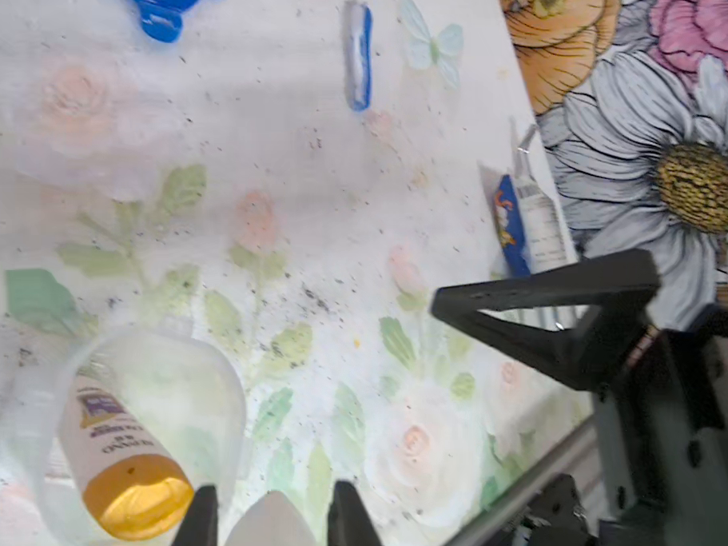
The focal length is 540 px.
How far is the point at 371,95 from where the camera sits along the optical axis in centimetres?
51.7

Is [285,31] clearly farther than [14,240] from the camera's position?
Yes

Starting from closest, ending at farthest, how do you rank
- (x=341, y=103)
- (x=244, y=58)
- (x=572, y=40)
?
(x=244, y=58)
(x=341, y=103)
(x=572, y=40)

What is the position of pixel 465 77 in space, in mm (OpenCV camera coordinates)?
(113, -216, 632)

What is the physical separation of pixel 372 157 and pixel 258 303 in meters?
0.185

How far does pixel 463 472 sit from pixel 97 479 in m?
0.377

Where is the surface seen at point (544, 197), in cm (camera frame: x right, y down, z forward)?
(18.6, -7.9, 60.6)

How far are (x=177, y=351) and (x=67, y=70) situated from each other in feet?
0.616

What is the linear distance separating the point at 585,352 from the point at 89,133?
0.302 metres

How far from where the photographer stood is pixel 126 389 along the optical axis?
0.320 m

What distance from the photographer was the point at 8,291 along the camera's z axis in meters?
0.280

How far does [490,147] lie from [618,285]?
0.451 m

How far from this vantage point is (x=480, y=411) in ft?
1.809

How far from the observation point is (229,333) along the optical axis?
37.5cm

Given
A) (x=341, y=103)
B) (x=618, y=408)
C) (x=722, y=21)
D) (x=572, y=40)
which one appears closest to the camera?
(x=618, y=408)

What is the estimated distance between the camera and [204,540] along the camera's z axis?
0.081 metres

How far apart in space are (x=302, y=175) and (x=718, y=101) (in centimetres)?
49.5

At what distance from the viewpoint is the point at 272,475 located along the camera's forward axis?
0.384m

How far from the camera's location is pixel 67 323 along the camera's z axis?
300mm

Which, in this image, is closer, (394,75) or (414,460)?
(414,460)

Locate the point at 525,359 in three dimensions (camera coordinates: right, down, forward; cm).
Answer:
(6.5, 3.3, 24.7)

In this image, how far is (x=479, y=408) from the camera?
0.552 metres

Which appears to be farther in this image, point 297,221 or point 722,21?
point 722,21
